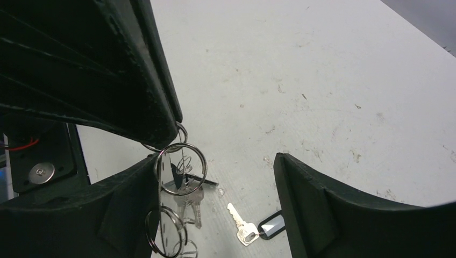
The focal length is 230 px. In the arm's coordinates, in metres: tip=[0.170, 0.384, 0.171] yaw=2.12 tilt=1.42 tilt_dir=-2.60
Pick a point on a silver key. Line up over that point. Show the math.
Silver key: at (247, 231)
Where the gripper would land: (215, 212)
Error right in the image ≈ 0.039 m
Error up in the image ≈ -0.023 m
Image right, in the arm's axes = (cos(yaw), sin(yaw)) = (cos(2.12), sin(2.12)) = (-0.522, 0.853)
Image up, in the arm's axes = (-sin(yaw), cos(yaw)) = (-0.853, -0.522)
Move = error right × image right + error up × image up = 0.039 × (-0.522, 0.853) + (-0.023) × (-0.853, -0.522) = (-0.001, 0.045) m
New position = tip + move = (0.170, 0.384) + (-0.001, 0.045) = (0.169, 0.429) m
Length of the move = √((-0.001)² + 0.045²) = 0.045 m
Lined up already (within 0.02 m)? 0.045 ≥ 0.02, so no
